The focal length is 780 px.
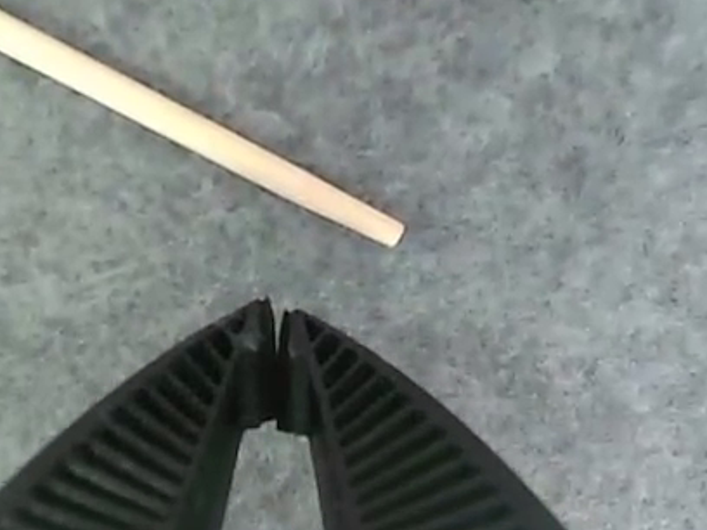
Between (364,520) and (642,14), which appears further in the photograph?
(642,14)

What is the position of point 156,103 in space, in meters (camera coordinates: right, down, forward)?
(-0.031, -0.026, 0.122)

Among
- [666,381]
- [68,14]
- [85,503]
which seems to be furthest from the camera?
[666,381]

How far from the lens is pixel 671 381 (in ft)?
0.51

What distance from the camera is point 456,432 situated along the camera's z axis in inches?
4.02

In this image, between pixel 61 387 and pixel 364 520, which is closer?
pixel 364 520

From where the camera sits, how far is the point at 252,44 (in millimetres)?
125

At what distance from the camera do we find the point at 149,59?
0.12m

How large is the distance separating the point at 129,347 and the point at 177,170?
0.03 m

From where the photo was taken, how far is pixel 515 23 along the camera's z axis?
132 mm

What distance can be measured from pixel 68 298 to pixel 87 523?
0.05 meters

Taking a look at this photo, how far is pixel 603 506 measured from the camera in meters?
0.16

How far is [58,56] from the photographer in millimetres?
118

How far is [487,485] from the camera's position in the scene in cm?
9.4

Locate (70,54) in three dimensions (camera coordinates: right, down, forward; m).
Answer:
(-0.044, -0.032, 0.118)

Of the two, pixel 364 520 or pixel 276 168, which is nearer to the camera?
pixel 364 520

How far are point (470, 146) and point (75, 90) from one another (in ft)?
0.22

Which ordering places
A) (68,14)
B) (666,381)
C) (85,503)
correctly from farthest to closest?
(666,381), (68,14), (85,503)

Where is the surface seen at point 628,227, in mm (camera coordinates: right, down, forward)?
(49, -7, 145)

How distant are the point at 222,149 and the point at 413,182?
34 millimetres

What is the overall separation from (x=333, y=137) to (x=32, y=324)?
59 millimetres

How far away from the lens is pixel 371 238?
0.14 metres

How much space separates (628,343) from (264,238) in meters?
0.07
